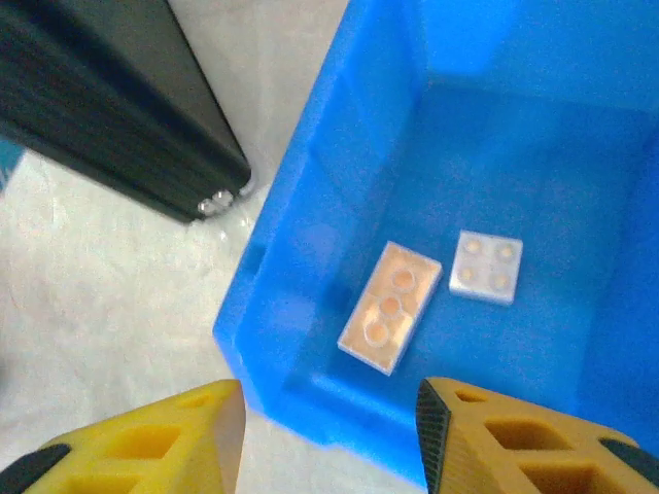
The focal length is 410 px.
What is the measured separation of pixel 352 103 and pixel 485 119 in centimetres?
11.4

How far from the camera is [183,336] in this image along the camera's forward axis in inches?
11.19

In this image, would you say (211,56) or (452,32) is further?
(211,56)

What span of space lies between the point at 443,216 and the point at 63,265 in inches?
12.21

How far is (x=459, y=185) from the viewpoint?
24.8 cm

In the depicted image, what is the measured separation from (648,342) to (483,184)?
0.415ft

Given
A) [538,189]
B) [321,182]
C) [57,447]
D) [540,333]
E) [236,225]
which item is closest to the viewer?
[57,447]

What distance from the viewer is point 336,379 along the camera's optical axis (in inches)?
9.36

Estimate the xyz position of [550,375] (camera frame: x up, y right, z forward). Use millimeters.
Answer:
(-65, 115, 205)

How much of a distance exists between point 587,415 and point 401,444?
0.277 feet

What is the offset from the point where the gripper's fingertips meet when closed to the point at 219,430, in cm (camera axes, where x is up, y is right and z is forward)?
(0.1, -2.1, -1.9)

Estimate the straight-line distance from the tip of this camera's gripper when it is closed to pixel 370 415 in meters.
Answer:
0.127

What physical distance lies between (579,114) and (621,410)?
0.555ft

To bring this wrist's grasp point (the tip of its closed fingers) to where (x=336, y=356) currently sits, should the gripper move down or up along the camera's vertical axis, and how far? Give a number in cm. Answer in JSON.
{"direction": "down", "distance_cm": 2.9}

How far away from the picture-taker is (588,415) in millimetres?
177

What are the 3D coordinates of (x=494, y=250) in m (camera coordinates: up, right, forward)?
(-0.001, 0.088, 0.209)

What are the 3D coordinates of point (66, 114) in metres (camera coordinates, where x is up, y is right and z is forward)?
(0.058, -0.111, 0.173)

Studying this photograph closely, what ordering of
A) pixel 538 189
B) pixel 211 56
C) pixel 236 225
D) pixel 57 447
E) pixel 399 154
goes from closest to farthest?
pixel 57 447 → pixel 538 189 → pixel 399 154 → pixel 236 225 → pixel 211 56

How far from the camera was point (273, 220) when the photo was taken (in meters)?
0.154

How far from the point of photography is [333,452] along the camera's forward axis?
23.2 cm

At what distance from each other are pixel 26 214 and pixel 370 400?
356 millimetres

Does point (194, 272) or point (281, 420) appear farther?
point (194, 272)

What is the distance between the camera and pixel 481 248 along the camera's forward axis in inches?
8.33

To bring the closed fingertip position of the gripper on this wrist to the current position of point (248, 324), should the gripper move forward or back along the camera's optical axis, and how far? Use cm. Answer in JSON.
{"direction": "forward", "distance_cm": 5.9}

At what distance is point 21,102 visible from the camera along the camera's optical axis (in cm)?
16.0

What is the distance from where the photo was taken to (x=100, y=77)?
165 millimetres

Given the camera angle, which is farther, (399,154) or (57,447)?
(399,154)
